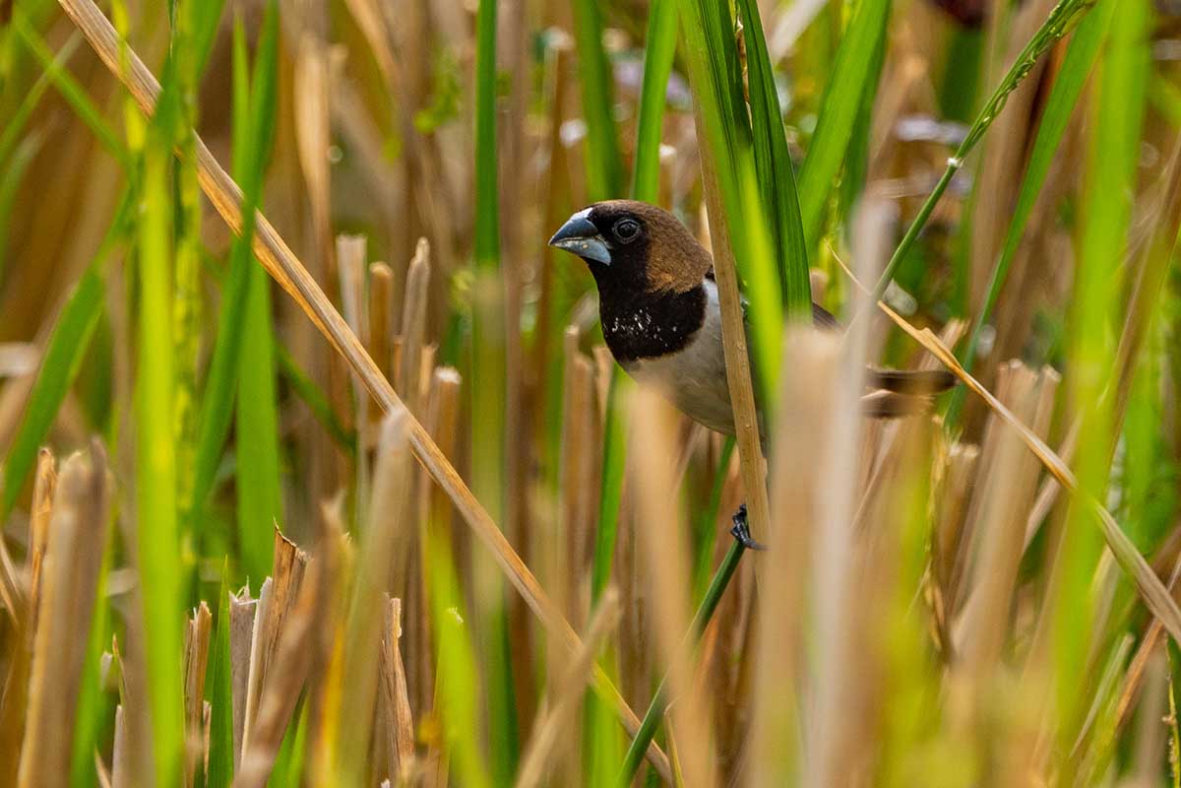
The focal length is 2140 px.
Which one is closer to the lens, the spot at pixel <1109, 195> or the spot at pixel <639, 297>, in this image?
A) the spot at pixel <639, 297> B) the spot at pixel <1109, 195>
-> B) the spot at pixel <1109, 195>
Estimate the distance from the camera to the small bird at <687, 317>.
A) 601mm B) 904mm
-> A) 601mm
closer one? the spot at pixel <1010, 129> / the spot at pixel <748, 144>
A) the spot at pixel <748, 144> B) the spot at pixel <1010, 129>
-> A) the spot at pixel <748, 144>
